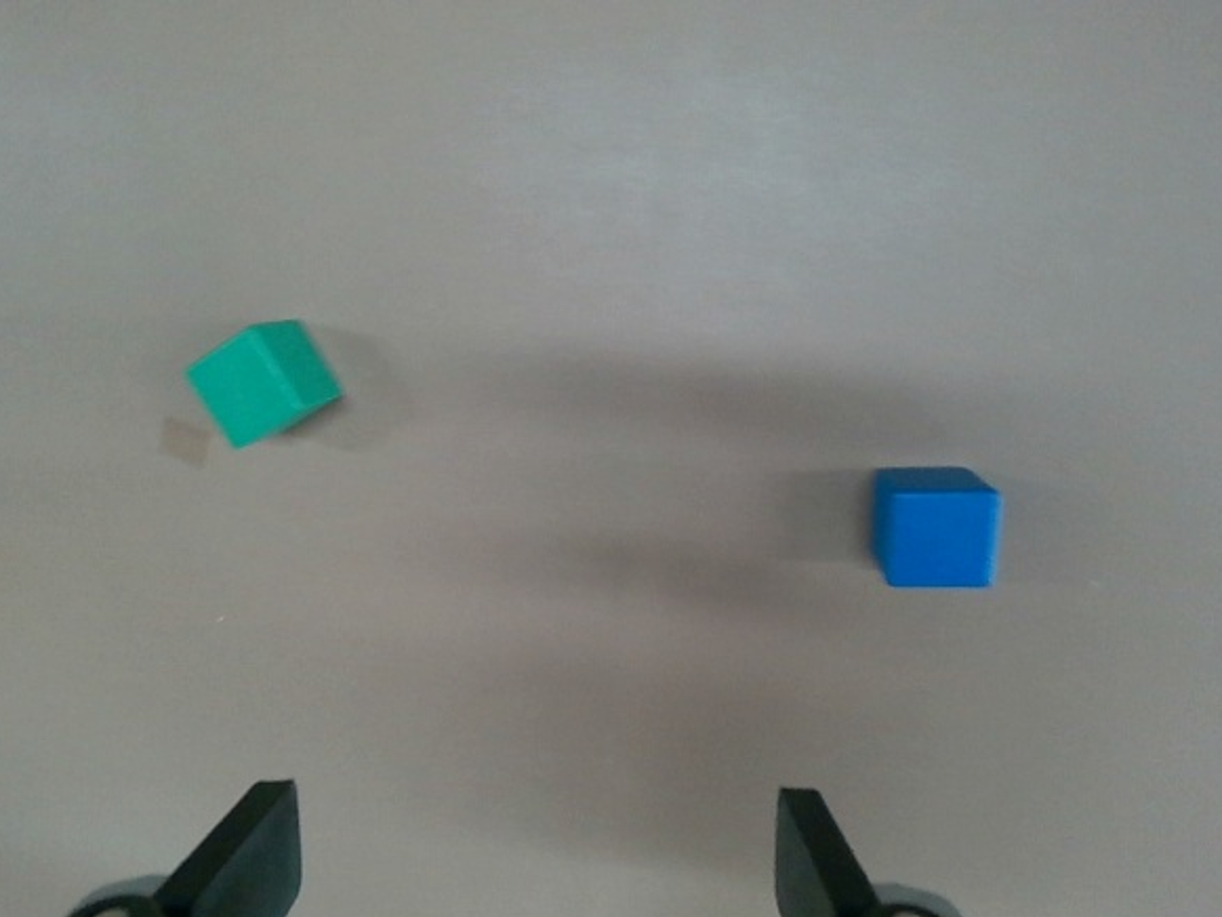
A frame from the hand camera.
Query: Along the viewing direction, how far away is the block near [263, 379] in metres? Round it. Format: JSON
Result: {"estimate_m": 0.42}
Query: I'm wondering whether the block near [263, 379] is less wide than 0.05 meters. Format: JSON
Result: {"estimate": false}
